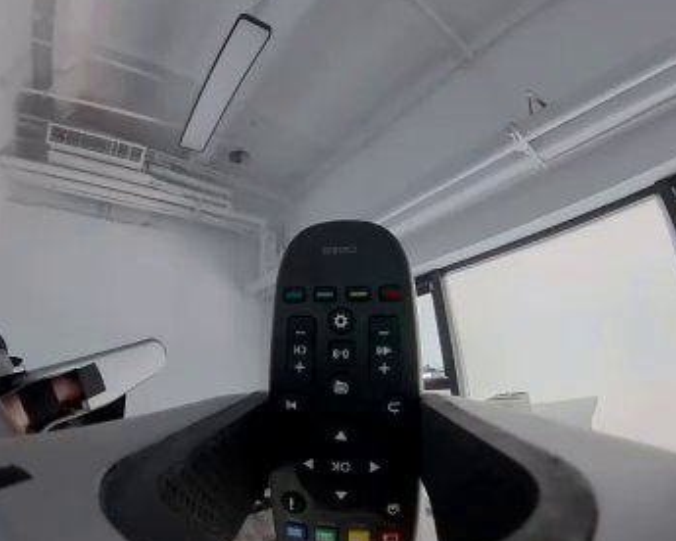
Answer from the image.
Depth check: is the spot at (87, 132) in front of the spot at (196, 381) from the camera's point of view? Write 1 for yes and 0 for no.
1
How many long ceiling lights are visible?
There is one long ceiling light.
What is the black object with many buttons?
It is a remote control.
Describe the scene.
A gripper holds a black remote control upside down in front of the camera. Behind it is a white room with pipes along the walls, a long ceiling light and a bright window on the right.
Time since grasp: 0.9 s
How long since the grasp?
0.9 seconds.
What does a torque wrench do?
It tightens a fastener to a set amount of torque.
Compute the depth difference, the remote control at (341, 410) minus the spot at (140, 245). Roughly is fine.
roughly -2.6 m
